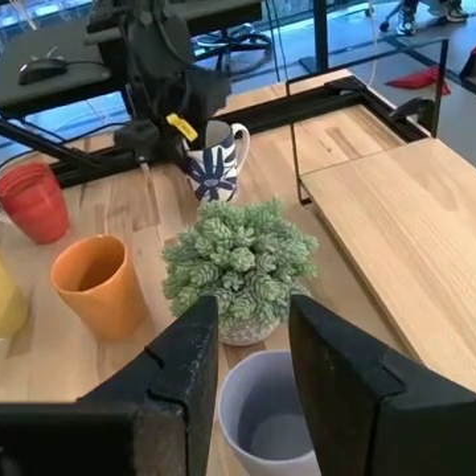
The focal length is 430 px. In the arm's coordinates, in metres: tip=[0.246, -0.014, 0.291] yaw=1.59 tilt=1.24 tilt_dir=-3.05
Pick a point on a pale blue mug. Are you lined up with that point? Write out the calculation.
Pale blue mug: pixel (267, 413)
Where the gripper would land, going straight down: below the picture
Offset right in the picture ≈ -0.018 m
Offset up in the picture ≈ 0.107 m
Picture right, in the arm's axes = (cos(yaw), sin(yaw)) = (cos(1.59), sin(1.59)) = (-0.019, 1.000)
Picture up, in the arm's axes = (-sin(yaw), cos(yaw)) = (-1.000, -0.019)
Move = offset right * picture right + offset up * picture up = -0.018 * (-0.019, 1.000) + 0.107 * (-1.000, -0.019) = (-0.107, -0.020) m
New position = tip + move = (0.246, -0.014) + (-0.107, -0.020) = (0.139, -0.034) m
Distance to move = sqrt((-0.107)^2 + (-0.020)^2) = 0.109 m
Lined up (within 0.02 m)? 0.109 >= 0.02, so no
